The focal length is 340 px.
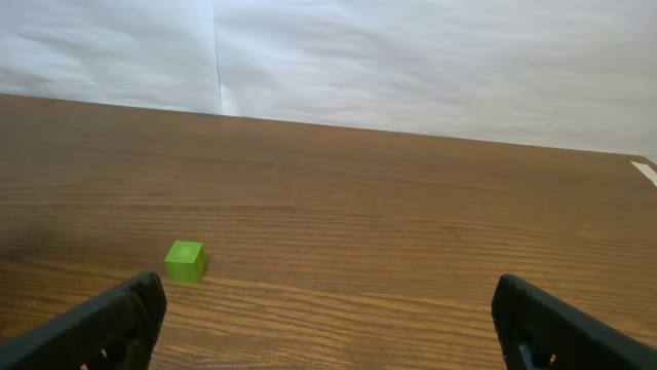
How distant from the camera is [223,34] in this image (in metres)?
0.562

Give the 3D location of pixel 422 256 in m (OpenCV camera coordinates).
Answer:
(0.102, 0.072, 0.359)

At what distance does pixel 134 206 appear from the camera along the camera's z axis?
0.395 metres

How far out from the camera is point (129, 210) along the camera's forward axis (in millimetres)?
387

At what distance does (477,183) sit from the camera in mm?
501

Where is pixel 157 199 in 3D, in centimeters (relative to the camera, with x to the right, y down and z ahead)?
(-20.6, 1.4, 40.8)

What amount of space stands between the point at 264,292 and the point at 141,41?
1.689 feet

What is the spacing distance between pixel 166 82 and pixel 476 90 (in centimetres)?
55.9

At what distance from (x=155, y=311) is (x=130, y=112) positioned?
2.089 feet

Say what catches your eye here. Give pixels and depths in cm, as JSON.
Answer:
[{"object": "white wall", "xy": [410, 62], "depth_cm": 56.6}, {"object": "green cube", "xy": [186, 261], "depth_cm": 29.5}]

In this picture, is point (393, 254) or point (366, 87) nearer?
point (393, 254)

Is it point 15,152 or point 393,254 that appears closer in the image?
point 393,254

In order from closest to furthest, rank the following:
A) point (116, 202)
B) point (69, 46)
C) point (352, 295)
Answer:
point (352, 295), point (116, 202), point (69, 46)

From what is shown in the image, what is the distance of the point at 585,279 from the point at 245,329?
34.8 centimetres

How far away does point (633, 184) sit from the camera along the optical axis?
1.764ft

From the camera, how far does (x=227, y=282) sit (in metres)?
0.309

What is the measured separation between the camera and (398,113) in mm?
620

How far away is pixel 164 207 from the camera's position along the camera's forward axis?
1.304 ft
